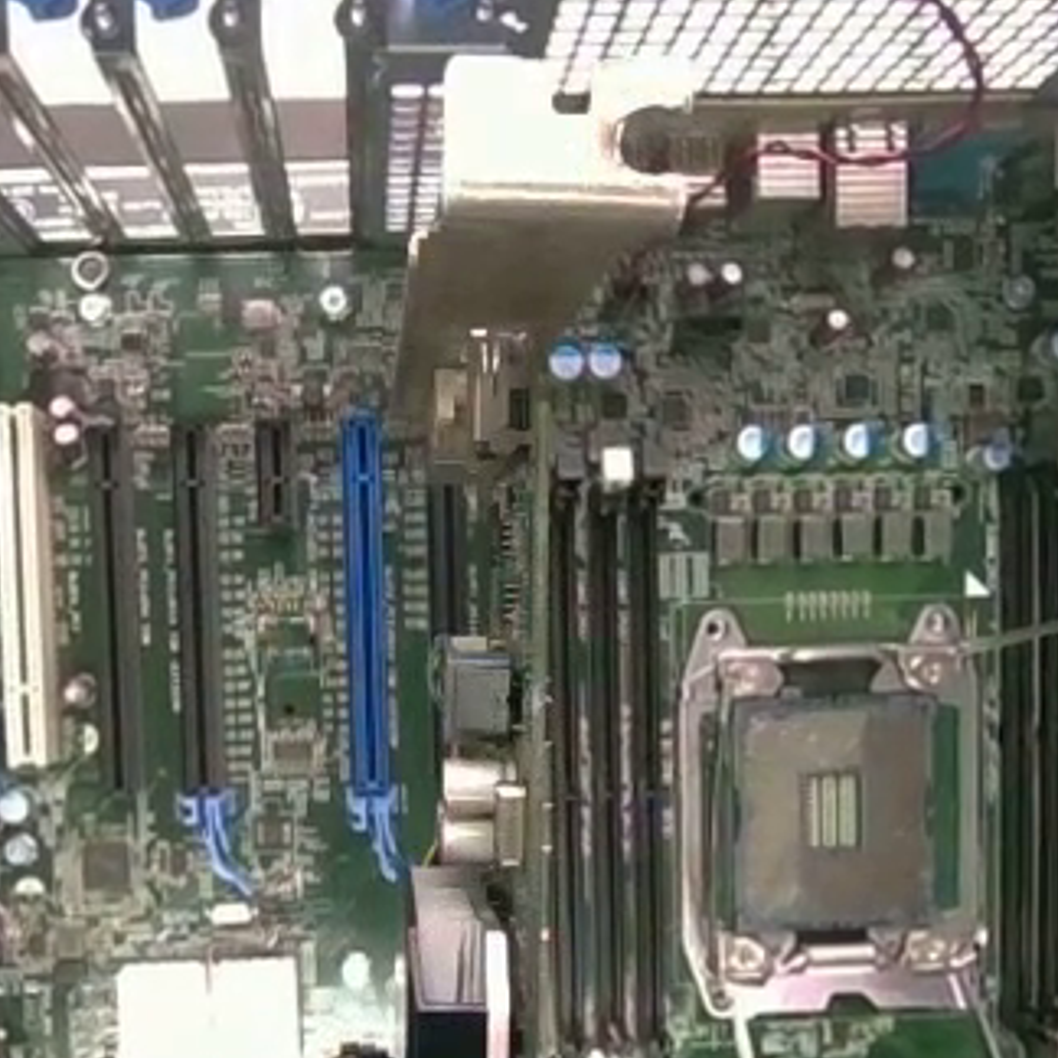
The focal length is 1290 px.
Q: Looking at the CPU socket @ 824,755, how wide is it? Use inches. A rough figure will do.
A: approximately 3 in
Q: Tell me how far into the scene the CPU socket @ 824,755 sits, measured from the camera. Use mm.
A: approximately 321 mm
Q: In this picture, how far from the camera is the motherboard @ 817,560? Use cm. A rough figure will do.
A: approximately 32 cm
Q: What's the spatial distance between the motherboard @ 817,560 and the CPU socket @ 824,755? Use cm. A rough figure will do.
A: approximately 5 cm
